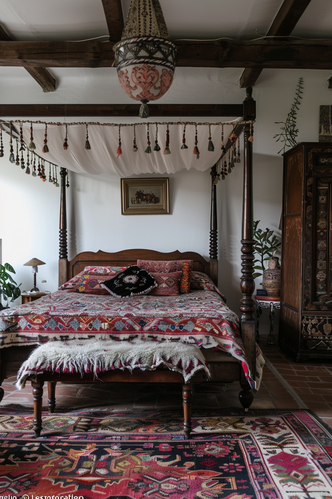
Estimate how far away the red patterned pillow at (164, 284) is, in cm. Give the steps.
Endpoints: (150, 274), (181, 274)
True size ≈ 35.0 cm
Size in the image = 181 − 150 = 31 px
Focal length ≈ 370 px
Distance = focal length × true size ÷ size in the image = 370 × 35.0 ÷ 31 = 417.7 cm
